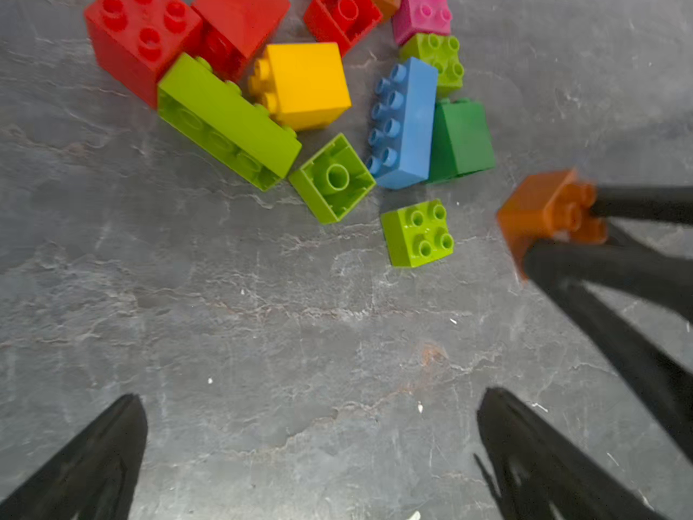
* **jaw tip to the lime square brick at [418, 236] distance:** 13.1 centimeters.
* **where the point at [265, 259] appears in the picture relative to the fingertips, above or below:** Above.
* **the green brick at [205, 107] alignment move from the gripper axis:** 4.4 centimeters to the left, then 5.3 centimeters up.
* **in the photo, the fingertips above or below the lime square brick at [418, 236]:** Below.
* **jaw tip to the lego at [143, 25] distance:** 14.0 centimeters.
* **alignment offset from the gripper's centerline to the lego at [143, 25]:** 6.4 centimeters to the left, then 8.3 centimeters up.
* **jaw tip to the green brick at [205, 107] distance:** 11.8 centimeters.
